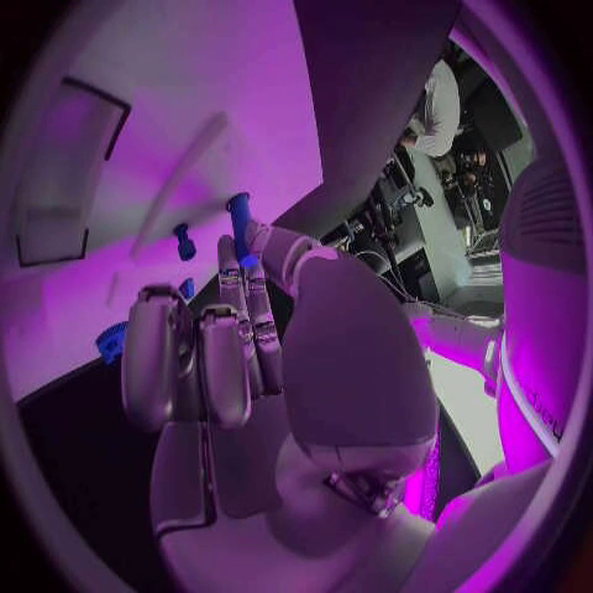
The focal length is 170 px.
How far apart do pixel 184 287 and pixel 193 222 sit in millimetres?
96

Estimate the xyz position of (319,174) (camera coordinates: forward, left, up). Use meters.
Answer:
(0.180, -0.033, 0.118)

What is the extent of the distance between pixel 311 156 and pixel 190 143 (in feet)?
0.37

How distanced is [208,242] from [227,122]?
4.18 inches

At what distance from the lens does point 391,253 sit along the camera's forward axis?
0.52 meters

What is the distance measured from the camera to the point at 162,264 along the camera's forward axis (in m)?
0.12

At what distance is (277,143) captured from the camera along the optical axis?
10.2 centimetres

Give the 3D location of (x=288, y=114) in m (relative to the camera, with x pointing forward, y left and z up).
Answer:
(0.083, 0.003, 0.094)

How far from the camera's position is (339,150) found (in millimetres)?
153

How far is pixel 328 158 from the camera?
0.16m

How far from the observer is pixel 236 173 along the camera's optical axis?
0.339 ft

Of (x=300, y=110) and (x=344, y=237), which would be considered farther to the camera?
(x=344, y=237)

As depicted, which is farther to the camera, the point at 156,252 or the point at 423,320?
the point at 423,320

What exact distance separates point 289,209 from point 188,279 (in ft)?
0.51

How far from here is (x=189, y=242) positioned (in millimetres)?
104

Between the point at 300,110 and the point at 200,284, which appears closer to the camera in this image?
the point at 300,110

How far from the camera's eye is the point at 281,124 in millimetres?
87

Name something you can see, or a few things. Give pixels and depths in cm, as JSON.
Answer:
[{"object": "small peg", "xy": [240, 227], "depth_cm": 12.1}]
